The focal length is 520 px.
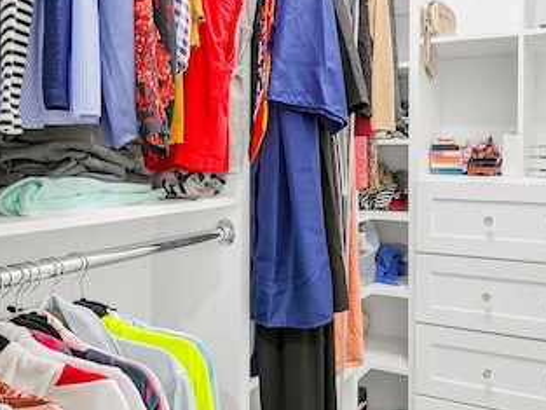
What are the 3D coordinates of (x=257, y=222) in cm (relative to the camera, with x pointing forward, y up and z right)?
(130, -4, -3)

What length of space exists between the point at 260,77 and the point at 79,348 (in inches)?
25.0

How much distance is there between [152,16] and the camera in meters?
0.81

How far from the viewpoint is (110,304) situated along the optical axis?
4.49 feet

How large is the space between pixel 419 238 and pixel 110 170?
3.90 feet

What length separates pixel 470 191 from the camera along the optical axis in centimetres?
171

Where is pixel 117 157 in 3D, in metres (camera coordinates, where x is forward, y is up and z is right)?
(1.04, 0.09, -0.28)

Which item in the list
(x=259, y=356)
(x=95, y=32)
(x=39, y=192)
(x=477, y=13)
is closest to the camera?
(x=95, y=32)

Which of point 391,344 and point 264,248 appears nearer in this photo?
point 264,248

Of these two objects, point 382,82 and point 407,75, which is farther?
point 407,75

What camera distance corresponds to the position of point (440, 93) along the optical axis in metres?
2.08

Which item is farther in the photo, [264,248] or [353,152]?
[353,152]

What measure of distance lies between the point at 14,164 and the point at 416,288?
4.56 ft

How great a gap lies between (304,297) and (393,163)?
116 cm

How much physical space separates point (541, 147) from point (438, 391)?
0.98 metres

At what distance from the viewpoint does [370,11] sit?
1.57 m

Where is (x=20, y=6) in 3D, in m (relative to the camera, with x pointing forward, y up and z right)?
(0.67, 0.24, -0.29)

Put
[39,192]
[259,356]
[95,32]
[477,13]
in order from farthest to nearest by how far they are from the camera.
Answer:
[477,13] → [259,356] → [39,192] → [95,32]

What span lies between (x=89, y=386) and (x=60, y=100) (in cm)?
38

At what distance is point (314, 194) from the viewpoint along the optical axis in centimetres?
123

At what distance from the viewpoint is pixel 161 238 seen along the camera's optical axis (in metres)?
1.38

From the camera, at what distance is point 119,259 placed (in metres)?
1.00

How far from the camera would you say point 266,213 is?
50.0 inches
